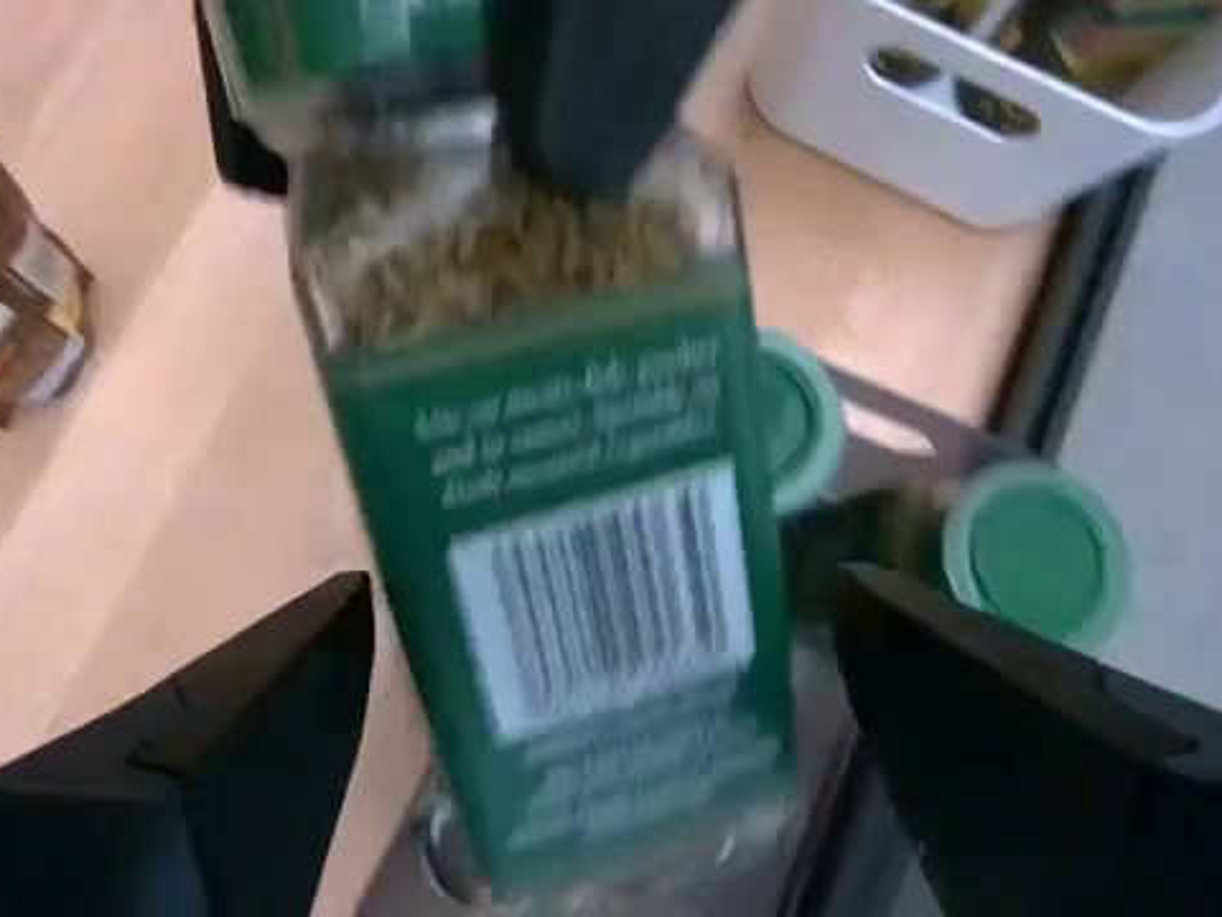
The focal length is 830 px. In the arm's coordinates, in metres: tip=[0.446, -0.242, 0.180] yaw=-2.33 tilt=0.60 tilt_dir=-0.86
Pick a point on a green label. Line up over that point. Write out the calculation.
Green label: pixel (574, 551)
Where the gripper would land: (594, 604)
Gap right in the picture ~ -0.008 m
Gap up in the picture ~ 0.002 m
Picture right, in the arm's axes = (cos(yaw), sin(yaw)) = (cos(-2.33), sin(-2.33)) = (-0.688, -0.725)
Picture up, in the arm's axes = (-sin(yaw), cos(yaw)) = (0.725, -0.688)
Move = gap right * picture right + gap up * picture up = -0.008 * (-0.688, -0.725) + 0.002 * (0.725, -0.688) = (0.007, 0.004) m
Goal = tip + move = (0.446, -0.242) + (0.007, 0.004) = (0.453, -0.238) m
Length of the move = sqrt(0.007**2 + 0.004**2) = 0.008 m
Lined up already (within 0.02 m)? 0.008 < 0.02, so yes
